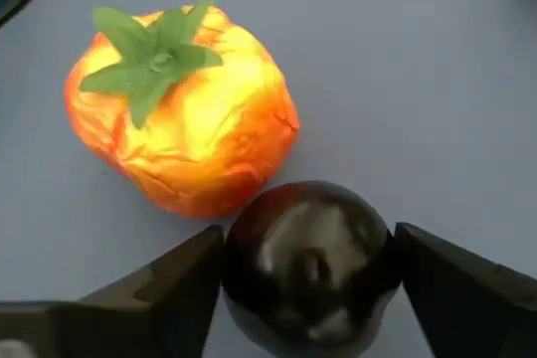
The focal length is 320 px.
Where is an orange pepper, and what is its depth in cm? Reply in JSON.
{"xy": [181, 119], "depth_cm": 9.6}
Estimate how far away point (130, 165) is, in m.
0.098
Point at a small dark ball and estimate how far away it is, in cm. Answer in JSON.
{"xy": [307, 253], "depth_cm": 8.4}
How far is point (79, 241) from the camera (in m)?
0.147
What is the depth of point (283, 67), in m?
0.164
